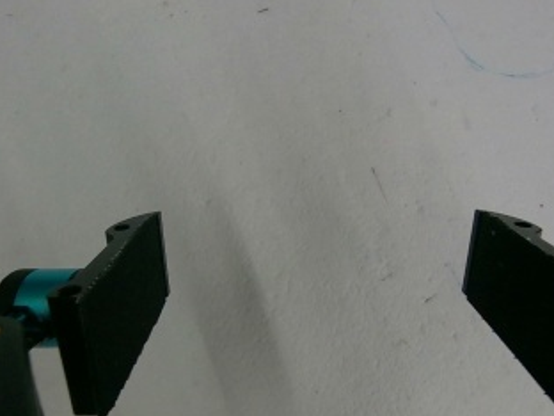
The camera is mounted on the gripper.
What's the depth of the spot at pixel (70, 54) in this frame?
0.154 meters from the camera.
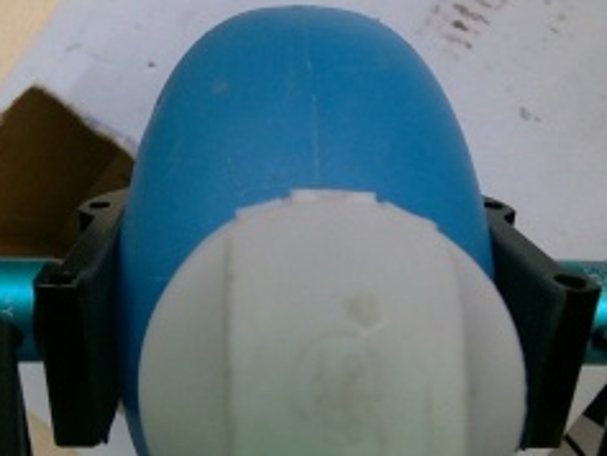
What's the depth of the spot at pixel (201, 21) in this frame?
0.421 meters from the camera.
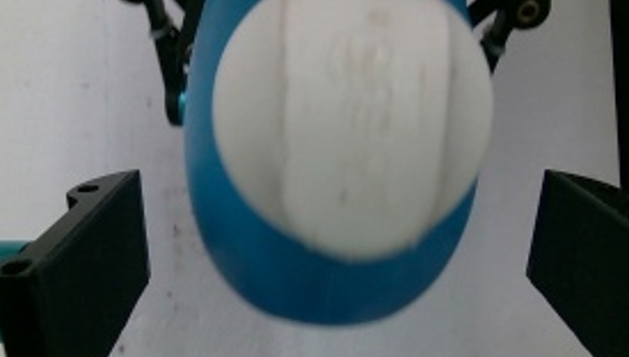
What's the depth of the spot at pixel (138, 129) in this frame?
0.286 meters from the camera.
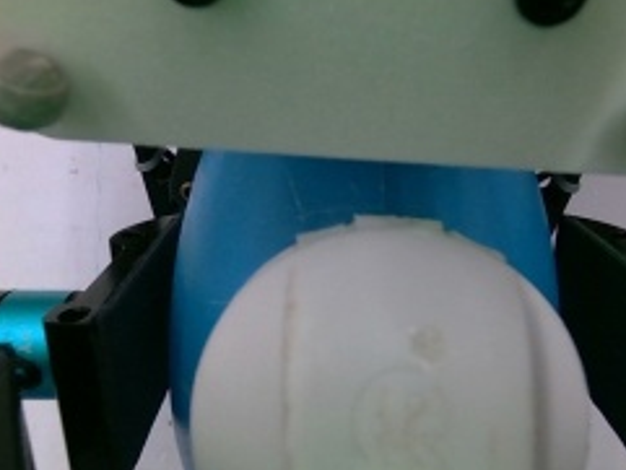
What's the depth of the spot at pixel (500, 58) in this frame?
0.048 meters from the camera.
